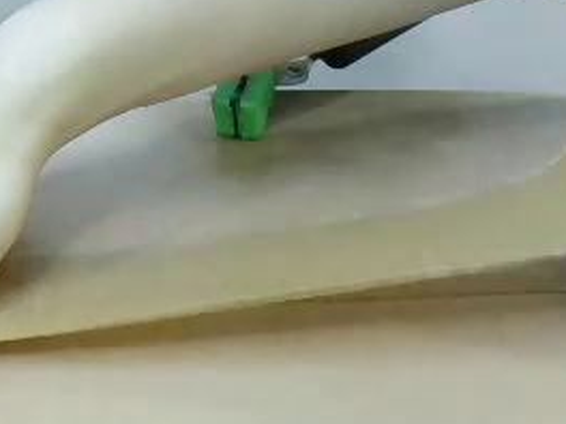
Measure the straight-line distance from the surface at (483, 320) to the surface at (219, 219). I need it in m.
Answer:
0.095 m
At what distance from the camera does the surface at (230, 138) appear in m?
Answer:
0.311 m
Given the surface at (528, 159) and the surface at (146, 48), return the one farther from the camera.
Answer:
the surface at (528, 159)
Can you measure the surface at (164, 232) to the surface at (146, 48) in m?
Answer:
0.067 m
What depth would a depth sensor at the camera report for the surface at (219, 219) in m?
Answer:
0.266 m
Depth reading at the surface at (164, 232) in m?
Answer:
0.260 m
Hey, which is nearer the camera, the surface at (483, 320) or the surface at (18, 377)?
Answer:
the surface at (18, 377)
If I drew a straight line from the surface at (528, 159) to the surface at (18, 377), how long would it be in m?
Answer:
0.208 m
